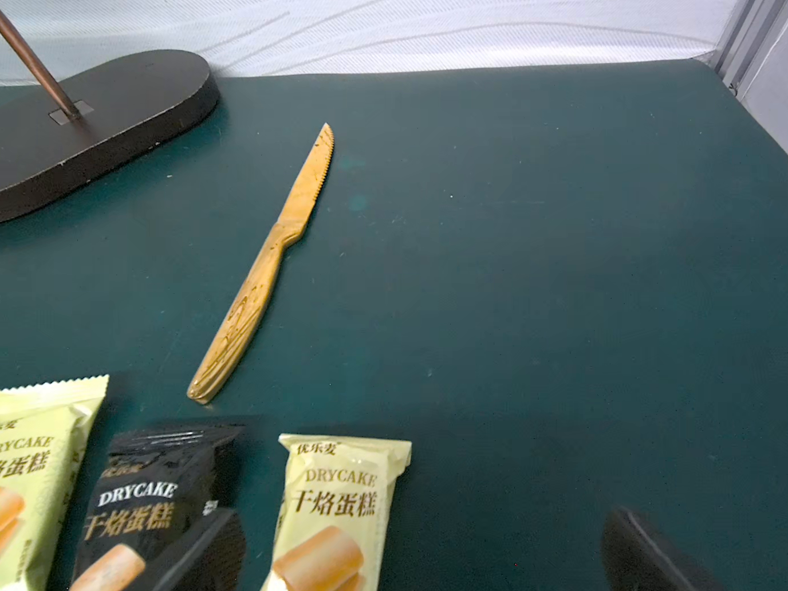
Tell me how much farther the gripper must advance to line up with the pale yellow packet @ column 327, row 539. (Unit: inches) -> 1.0 in
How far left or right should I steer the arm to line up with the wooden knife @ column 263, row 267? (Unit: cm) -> 9.2 cm left
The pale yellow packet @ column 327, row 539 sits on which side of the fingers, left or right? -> left
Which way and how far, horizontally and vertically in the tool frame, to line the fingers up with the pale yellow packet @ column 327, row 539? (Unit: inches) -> 1.3 in left; 1.4 in down
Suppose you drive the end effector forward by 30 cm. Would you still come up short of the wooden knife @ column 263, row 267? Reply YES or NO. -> NO
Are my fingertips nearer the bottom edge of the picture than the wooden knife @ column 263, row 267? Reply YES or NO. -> YES
